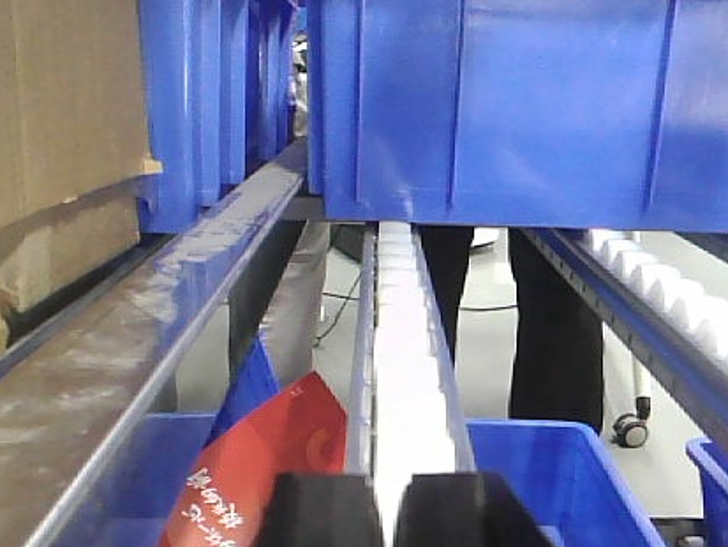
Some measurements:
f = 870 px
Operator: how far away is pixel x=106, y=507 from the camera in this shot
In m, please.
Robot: Roughly 0.220 meters
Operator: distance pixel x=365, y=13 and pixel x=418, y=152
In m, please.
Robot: Roughly 0.103 meters
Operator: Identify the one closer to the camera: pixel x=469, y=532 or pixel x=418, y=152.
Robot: Pixel x=469, y=532
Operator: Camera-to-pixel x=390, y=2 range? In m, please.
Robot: Roughly 0.579 meters
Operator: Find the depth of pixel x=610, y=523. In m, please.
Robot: Roughly 0.849 meters
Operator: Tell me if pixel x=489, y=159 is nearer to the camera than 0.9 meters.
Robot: Yes
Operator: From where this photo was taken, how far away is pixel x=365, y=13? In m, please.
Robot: Roughly 0.576 meters
